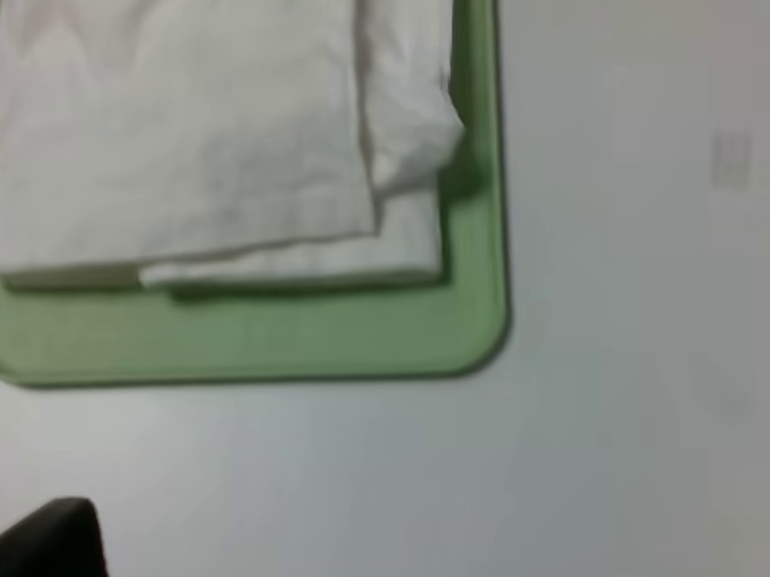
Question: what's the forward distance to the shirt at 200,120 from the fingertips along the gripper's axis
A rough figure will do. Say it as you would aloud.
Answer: Thirty-four centimetres

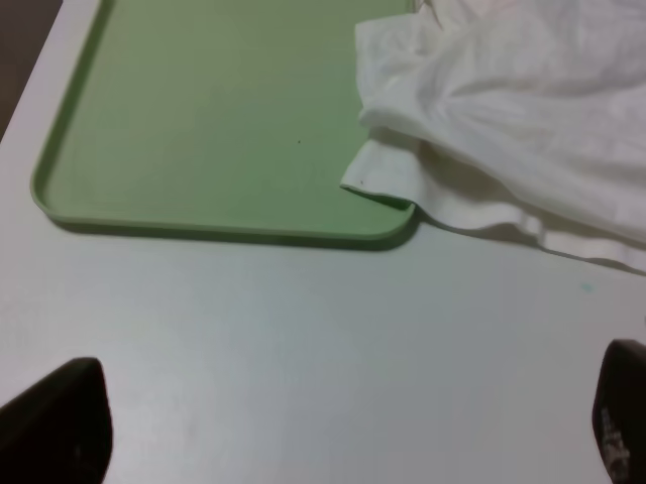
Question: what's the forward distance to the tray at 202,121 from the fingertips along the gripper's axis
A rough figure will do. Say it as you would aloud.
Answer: Thirty-five centimetres

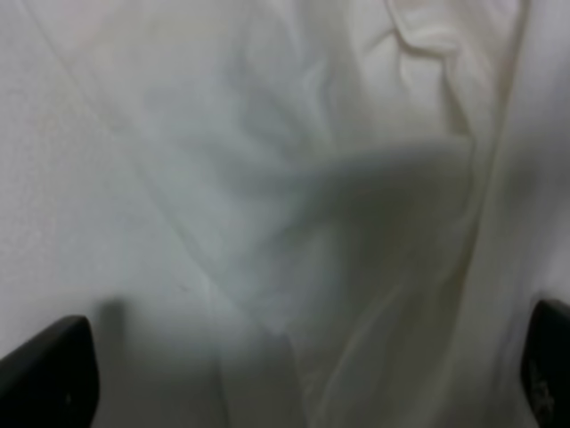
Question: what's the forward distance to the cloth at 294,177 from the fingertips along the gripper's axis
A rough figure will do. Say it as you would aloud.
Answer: Three centimetres

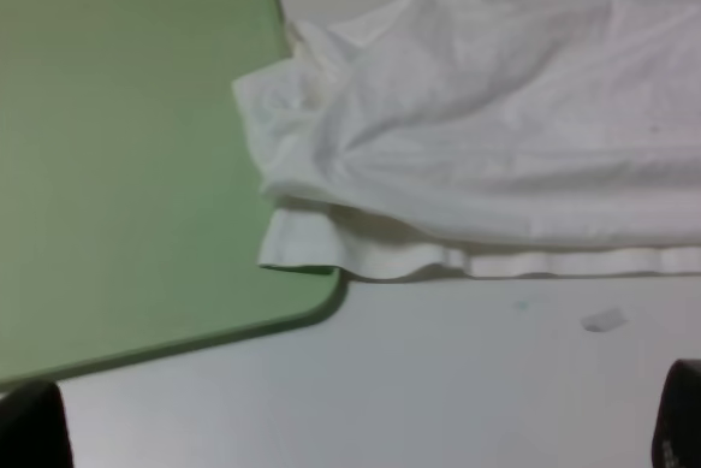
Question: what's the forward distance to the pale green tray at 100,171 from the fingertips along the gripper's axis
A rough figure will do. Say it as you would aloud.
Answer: Thirty-nine centimetres

